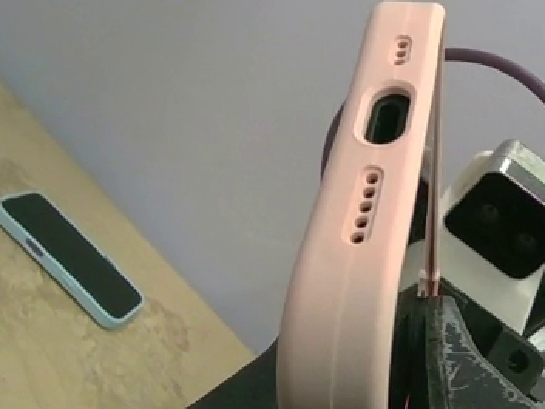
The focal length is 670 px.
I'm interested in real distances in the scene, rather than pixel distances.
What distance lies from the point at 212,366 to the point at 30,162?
0.283 metres

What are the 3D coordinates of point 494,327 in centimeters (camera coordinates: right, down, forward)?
(8.0, 4.5, 23.0)

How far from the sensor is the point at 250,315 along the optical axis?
0.842 meters

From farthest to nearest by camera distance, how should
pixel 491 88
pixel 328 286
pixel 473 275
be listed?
pixel 491 88, pixel 473 275, pixel 328 286

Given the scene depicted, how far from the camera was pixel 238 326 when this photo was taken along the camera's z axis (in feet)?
2.778

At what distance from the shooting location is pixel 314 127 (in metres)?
0.793

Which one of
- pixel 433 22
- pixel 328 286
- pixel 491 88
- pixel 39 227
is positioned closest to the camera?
pixel 328 286

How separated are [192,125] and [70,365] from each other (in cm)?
34.6

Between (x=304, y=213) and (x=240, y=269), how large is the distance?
0.106 m

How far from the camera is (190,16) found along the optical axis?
0.811m

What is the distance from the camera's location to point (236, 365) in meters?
0.767

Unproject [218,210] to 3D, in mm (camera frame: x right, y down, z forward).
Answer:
(-60, 7, 834)

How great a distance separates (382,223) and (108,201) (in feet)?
2.523

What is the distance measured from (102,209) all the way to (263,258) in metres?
0.188

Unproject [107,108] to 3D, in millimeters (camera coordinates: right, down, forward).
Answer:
(-190, -114, 850)

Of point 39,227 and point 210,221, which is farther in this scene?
point 210,221

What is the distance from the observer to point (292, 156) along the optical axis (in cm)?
80.3

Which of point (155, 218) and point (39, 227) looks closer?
point (39, 227)

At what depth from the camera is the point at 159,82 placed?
83.0 centimetres

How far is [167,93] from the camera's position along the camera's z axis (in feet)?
2.723

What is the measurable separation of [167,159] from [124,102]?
3.32 inches

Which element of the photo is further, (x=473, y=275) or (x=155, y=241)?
(x=155, y=241)

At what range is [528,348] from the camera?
22.6 centimetres
